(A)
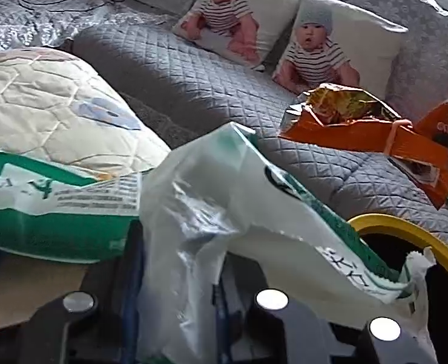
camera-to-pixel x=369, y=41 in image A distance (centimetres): 107.0
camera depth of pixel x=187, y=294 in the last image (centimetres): 9.0
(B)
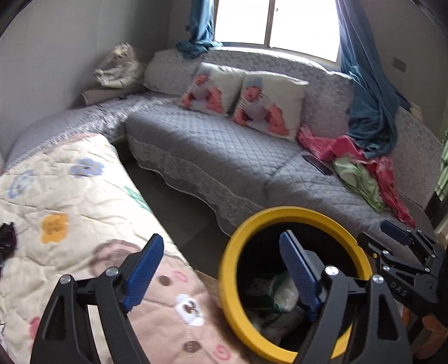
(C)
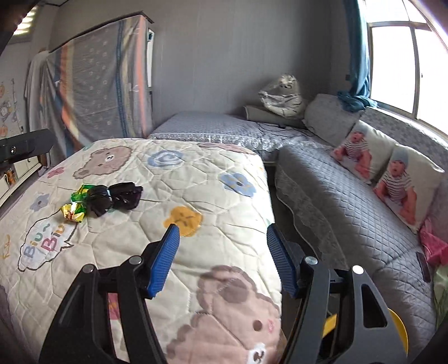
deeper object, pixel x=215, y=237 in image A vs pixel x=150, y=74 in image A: pixel x=150, y=74 in image A
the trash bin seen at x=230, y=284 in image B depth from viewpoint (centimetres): 19.1
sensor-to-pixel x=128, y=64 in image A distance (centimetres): 101.5
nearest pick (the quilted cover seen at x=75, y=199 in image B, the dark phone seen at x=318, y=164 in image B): quilted cover
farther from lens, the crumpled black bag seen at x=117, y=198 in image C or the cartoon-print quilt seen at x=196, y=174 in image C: cartoon-print quilt
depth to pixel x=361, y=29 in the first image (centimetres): 107.5
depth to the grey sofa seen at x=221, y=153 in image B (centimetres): 65.1
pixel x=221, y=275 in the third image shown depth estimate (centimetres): 18.8
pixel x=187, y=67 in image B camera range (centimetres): 131.5
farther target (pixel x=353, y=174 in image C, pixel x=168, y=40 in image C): pixel x=168, y=40 in image C
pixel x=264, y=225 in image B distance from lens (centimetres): 28.5
